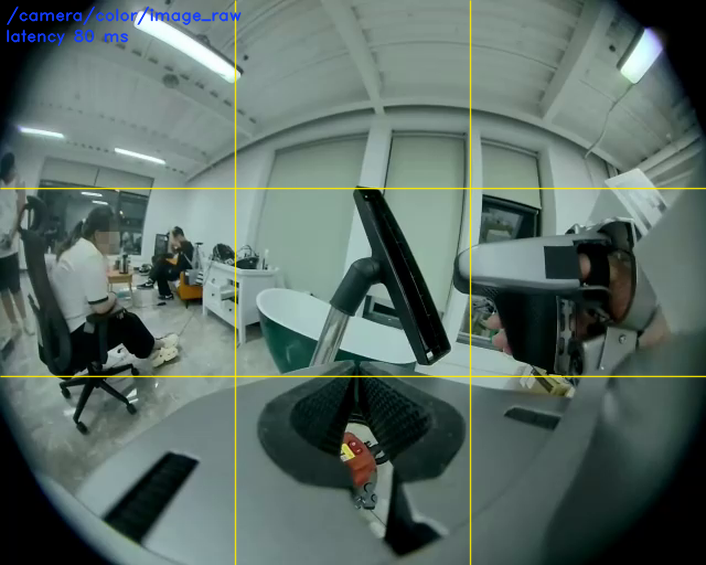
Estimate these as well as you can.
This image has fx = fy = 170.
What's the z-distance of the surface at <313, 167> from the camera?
1.87 meters.
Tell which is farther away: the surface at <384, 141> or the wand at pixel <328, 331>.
The surface at <384, 141>.
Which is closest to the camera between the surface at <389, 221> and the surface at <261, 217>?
The surface at <389, 221>.
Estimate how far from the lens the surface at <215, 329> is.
1.58 meters.
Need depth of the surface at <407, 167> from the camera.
1.49 meters.
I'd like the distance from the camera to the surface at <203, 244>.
2.57 meters.
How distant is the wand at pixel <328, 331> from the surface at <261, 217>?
2.56 meters.
